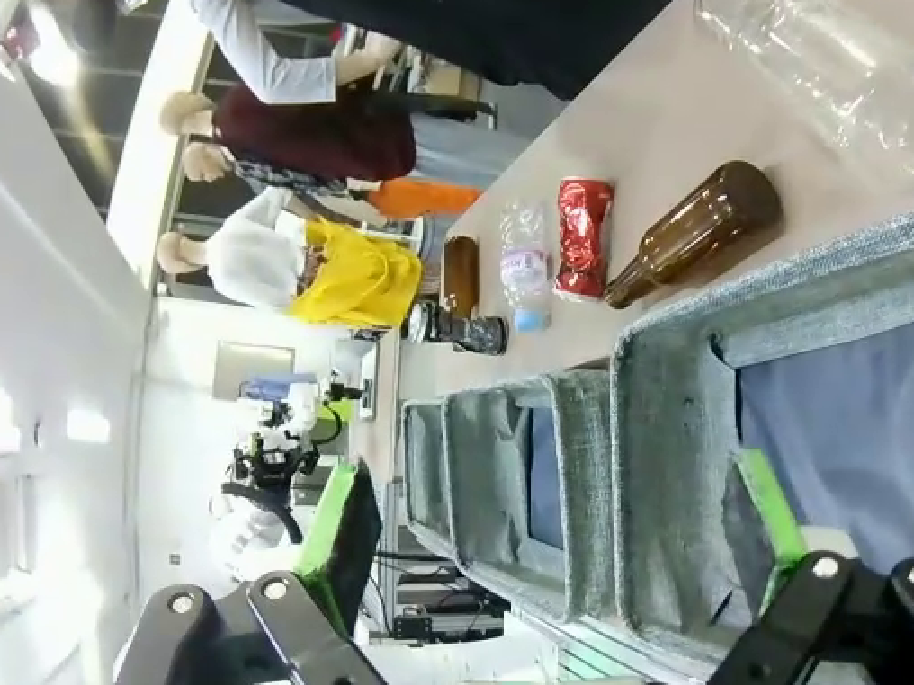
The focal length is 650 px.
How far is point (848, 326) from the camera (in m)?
0.352
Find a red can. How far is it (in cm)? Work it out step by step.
Position in the image: (585, 198)
Edges: (581, 299), (586, 178)
Span in the image = √((586 - 581)² + (299 - 178)²) = 121 px
Physical span ≈ 12.2 cm
Depth = focal length · physical span / span in the image = 650 · 12.2 / 121 = 65.5 cm
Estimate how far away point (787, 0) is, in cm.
42.8
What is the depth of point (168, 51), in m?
4.430
